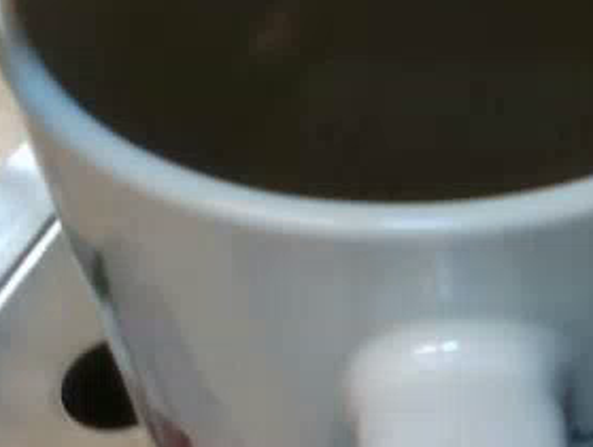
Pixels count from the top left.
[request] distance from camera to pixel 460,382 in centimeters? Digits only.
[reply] 10.2
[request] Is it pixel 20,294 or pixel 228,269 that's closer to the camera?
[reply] pixel 228,269
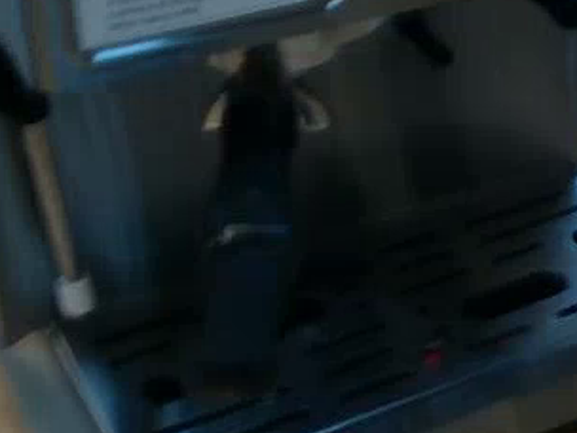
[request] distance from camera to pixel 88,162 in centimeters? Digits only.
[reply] 45.4
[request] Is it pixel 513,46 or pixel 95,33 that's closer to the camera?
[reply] pixel 95,33
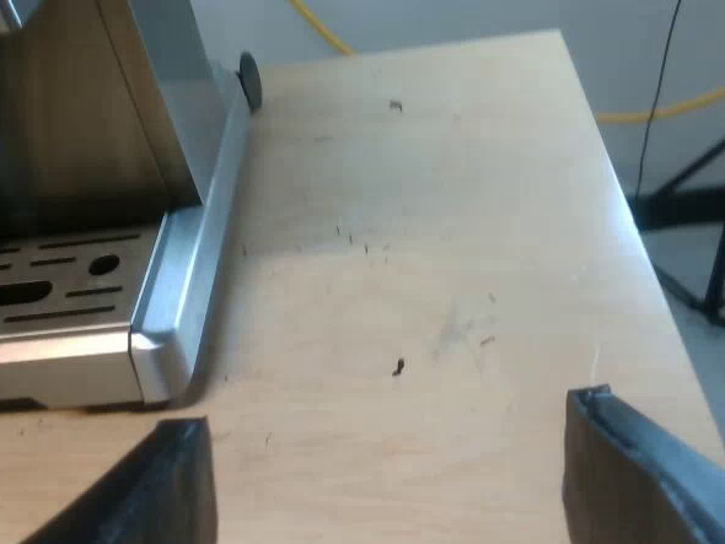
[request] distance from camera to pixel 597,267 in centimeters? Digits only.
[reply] 48.6
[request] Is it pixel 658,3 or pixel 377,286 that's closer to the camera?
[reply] pixel 377,286
